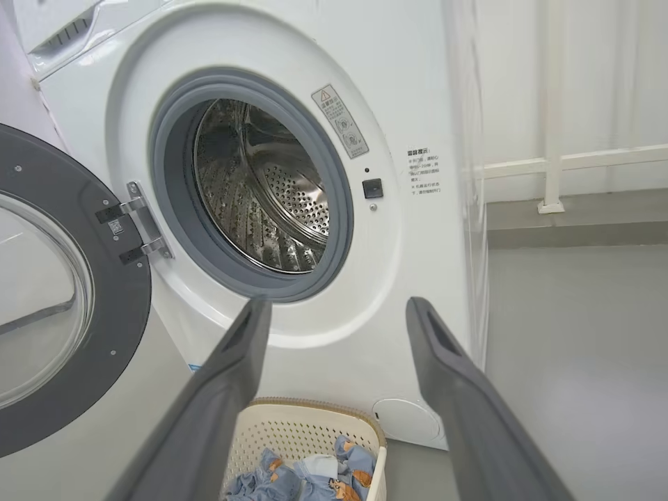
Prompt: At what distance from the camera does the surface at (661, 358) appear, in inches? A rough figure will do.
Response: Approx. 24 in.

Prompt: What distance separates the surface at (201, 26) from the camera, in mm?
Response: Approx. 362 mm.

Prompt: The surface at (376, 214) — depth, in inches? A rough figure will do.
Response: Approx. 16 in.

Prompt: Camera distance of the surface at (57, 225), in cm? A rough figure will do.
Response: Approx. 44 cm.

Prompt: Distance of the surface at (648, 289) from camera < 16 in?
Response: No.

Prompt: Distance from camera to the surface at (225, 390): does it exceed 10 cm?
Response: No.

